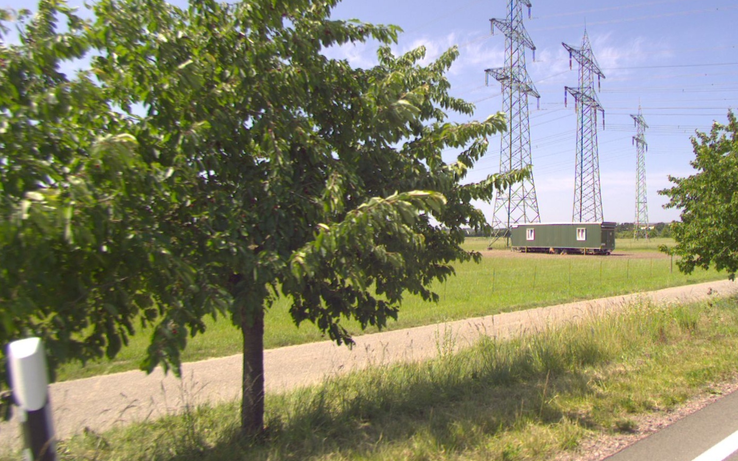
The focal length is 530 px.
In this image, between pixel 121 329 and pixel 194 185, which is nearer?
pixel 194 185

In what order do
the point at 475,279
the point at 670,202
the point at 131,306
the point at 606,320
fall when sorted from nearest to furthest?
1. the point at 131,306
2. the point at 606,320
3. the point at 670,202
4. the point at 475,279

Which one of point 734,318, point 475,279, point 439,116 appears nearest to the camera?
point 439,116

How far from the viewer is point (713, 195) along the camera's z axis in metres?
13.9

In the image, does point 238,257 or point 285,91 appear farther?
point 285,91

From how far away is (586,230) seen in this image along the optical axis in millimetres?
55041

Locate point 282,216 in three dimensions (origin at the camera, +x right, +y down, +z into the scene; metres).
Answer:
(-0.67, -0.11, 4.24)

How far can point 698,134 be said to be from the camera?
16.0m

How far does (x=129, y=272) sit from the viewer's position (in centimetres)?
463

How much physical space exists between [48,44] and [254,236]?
1.89 metres

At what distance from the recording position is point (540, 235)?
59.9 metres

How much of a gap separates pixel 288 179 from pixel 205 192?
1112mm

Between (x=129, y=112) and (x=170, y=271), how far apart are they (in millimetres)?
1782

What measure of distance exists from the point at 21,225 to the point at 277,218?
180cm

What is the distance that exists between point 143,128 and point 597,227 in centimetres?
5595

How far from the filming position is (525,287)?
22903 mm

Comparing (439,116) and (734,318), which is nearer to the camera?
(439,116)

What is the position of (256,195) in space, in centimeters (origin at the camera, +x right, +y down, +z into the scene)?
(-95, -29, 459)

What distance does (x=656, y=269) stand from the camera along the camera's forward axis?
3067 centimetres

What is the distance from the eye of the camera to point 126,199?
3.70m

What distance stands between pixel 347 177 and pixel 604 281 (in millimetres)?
23701

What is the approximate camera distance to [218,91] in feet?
16.8

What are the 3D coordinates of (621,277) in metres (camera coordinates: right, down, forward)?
(13.10, 2.35, 26.54)
